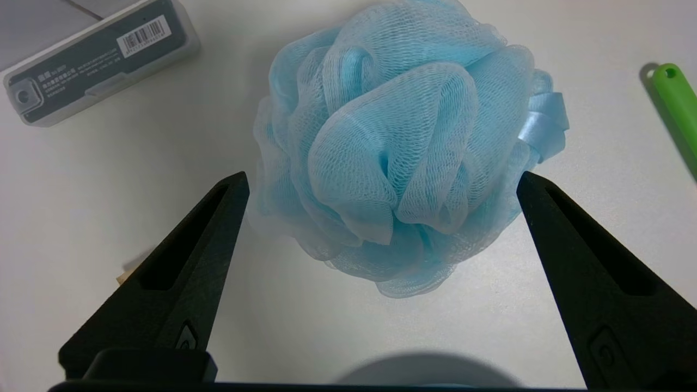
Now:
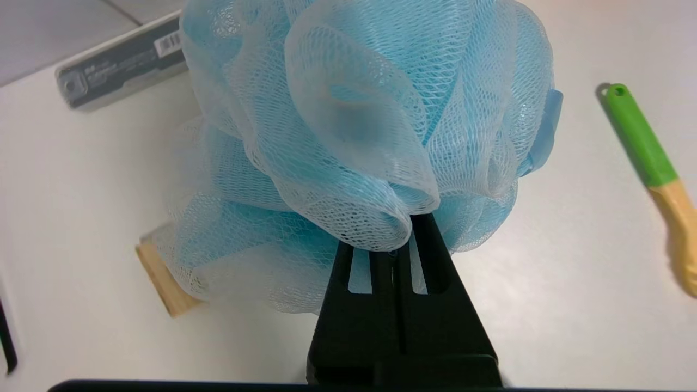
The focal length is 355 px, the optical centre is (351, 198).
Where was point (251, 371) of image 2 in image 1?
out of view
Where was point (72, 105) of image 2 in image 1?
[28, 119]
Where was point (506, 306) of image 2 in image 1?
[538, 321]
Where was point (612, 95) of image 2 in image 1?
[662, 76]
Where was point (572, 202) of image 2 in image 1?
[611, 202]
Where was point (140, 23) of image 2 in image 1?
[100, 17]
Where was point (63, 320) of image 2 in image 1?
[46, 361]
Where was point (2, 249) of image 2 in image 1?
out of view
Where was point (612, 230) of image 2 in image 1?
[657, 231]
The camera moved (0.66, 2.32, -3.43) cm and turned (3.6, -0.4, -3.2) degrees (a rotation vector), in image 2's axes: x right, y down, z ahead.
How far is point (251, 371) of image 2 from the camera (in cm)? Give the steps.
Match in image 1: out of view, so can't triangulate
Depth ≈ 27.6 cm
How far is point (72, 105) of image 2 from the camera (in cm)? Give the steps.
Match in image 1: (28, 119)
Lens distortion: small
Corrected for the turn = (28, 119) rotated by (-3.6, 0.4, 3.2) degrees = (41, 125)
Shift in x = 41 - 72 = -31 px
Pixels from centre = 41 - 351 = -310 px
Depth = (focal length × move right - pixels from centre × move ahead) / shift = (355 × 0.66 - (-310) × (-3.43)) / (-31) = (234.3 - 1063.3) / (-31) = -829 / (-31) = 26.7 cm
